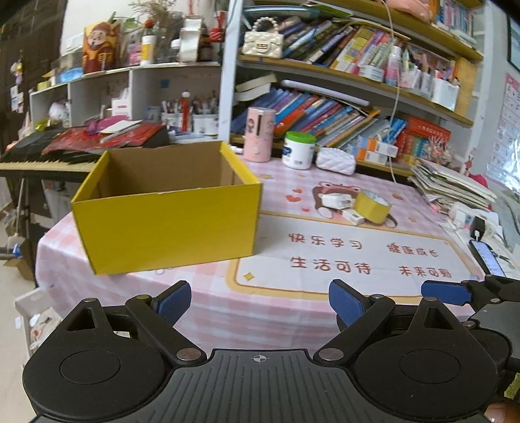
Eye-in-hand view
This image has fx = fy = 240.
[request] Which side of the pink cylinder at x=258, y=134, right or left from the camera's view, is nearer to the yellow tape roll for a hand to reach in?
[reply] right
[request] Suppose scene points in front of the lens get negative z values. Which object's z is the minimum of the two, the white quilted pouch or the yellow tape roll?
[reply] the white quilted pouch
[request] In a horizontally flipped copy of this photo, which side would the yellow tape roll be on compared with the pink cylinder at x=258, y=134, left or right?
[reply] left
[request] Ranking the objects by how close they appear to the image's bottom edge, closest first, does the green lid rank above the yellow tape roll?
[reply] no
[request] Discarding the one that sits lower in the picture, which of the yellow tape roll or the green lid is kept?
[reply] the green lid
